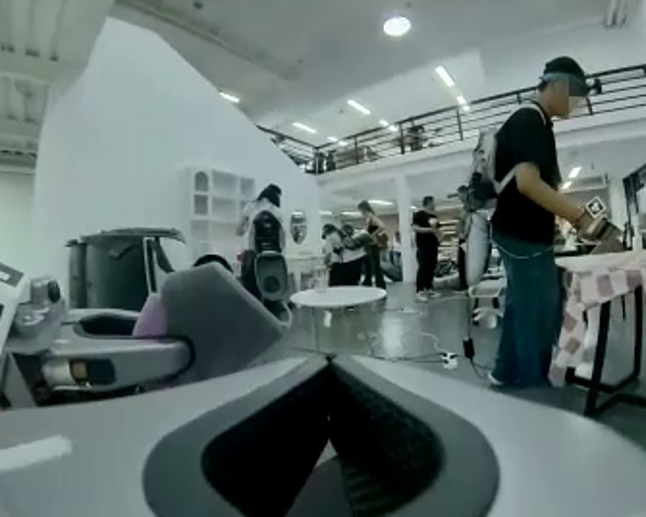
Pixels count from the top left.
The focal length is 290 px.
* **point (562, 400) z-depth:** 4.2 ft.
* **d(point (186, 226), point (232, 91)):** 20.2 ft.
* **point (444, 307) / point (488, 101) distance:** 13.8 ft.
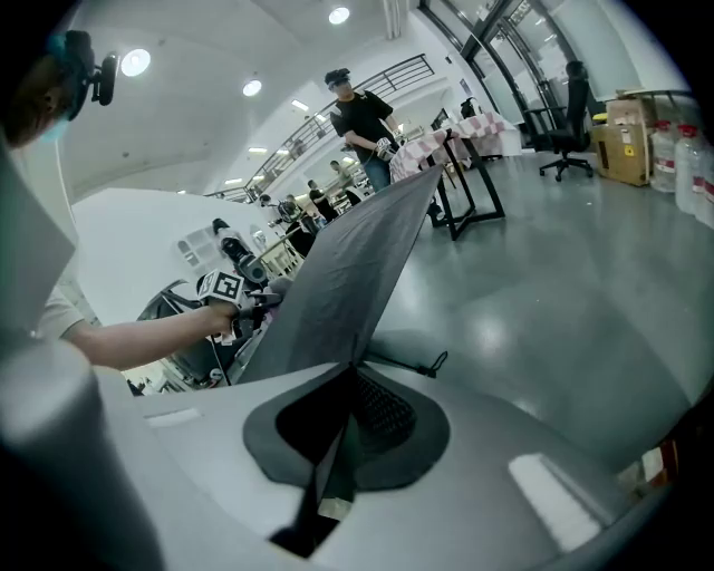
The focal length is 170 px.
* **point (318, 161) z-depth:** 15.3 ft.
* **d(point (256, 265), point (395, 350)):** 7.9 ft.
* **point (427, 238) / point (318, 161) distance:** 16.3 ft.
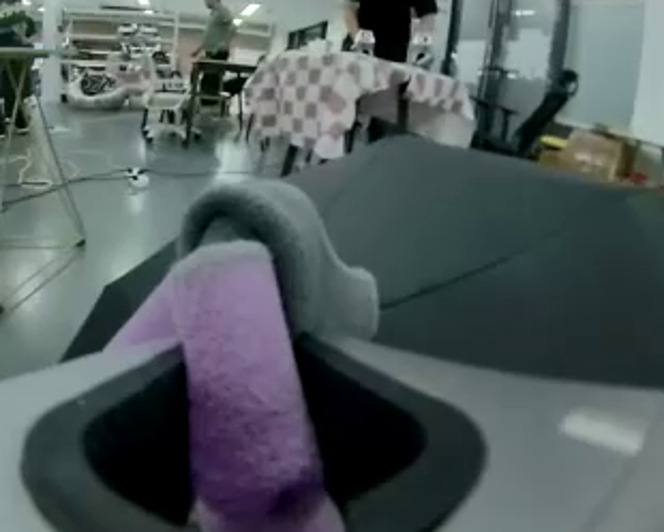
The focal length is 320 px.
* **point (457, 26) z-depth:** 11.9 ft.
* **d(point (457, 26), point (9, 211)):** 16.7 ft.
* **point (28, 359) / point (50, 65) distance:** 16.9 ft.
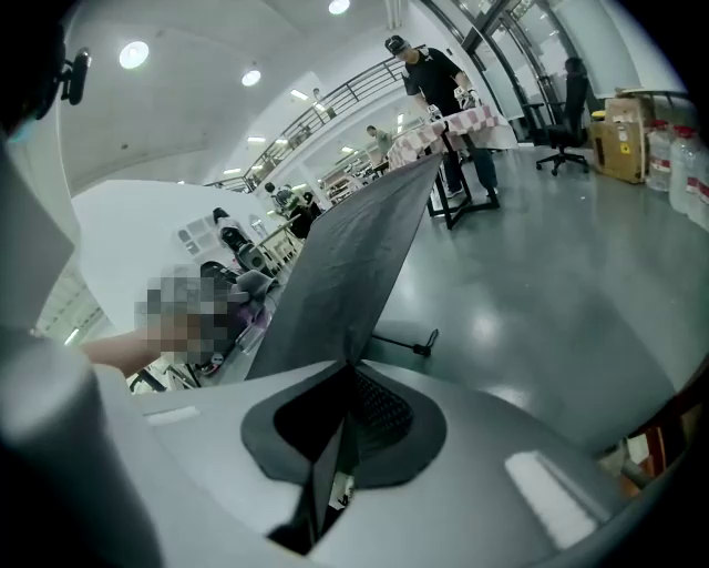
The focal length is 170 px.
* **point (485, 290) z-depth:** 2.1 ft.
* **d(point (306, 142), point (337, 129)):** 3.4 ft.
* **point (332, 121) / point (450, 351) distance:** 19.0 ft.
